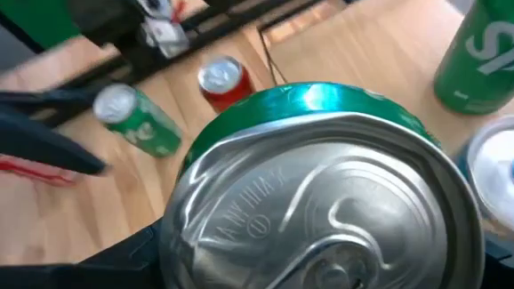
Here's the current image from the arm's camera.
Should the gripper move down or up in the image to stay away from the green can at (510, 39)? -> down
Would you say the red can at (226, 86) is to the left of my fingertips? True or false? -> True.
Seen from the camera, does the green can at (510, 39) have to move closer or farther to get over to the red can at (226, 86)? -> farther
